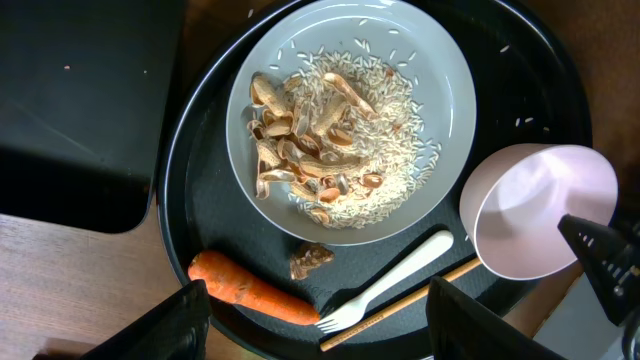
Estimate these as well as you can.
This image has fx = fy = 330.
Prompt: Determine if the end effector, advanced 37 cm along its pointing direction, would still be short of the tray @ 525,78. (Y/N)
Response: N.

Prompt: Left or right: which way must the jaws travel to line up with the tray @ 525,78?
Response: right

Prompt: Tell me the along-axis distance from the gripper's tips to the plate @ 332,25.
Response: Around 17.4 cm forward.

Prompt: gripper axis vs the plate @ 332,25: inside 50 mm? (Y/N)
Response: N.

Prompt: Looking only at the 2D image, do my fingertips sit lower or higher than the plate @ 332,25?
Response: The fingertips are lower in the 2D image.

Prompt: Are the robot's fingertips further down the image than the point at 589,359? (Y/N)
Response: N.

